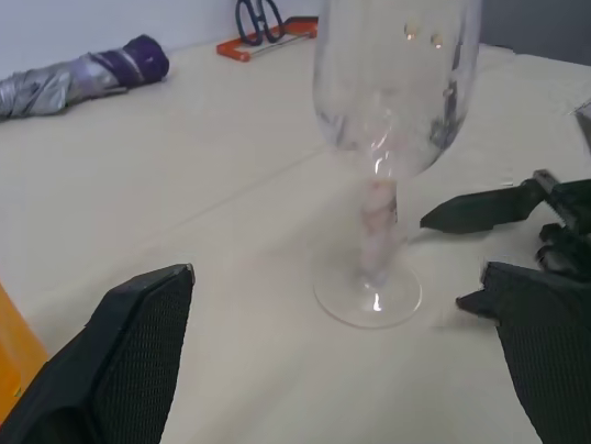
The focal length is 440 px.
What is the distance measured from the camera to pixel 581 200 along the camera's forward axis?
0.800ft

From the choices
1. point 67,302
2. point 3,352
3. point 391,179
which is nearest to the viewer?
point 3,352

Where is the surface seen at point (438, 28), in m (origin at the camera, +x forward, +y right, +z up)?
(0.157, 0.052, 0.070)

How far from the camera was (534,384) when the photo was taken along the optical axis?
81 millimetres

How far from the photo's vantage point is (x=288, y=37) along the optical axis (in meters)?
0.724

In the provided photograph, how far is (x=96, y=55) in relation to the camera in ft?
1.666

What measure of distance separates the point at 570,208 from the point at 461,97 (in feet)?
0.391

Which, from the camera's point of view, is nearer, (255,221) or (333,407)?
(333,407)

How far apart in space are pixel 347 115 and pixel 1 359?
0.523 ft

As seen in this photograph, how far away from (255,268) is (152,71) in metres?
0.369

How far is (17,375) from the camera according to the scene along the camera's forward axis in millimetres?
157

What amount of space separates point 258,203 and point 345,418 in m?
0.187

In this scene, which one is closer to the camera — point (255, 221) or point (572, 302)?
point (572, 302)

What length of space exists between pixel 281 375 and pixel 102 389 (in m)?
0.170

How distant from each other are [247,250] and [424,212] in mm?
138

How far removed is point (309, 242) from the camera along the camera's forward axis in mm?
304

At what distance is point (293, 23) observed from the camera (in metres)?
0.748

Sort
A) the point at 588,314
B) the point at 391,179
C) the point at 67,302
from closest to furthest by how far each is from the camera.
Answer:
the point at 588,314 < the point at 391,179 < the point at 67,302

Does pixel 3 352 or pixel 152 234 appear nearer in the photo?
pixel 3 352

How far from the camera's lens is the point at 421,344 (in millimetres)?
233

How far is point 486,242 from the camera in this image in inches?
11.90

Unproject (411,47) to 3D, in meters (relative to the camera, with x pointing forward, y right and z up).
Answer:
(0.161, 0.043, 0.064)

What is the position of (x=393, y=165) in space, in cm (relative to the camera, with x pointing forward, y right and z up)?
(19.1, 4.3, 2.5)
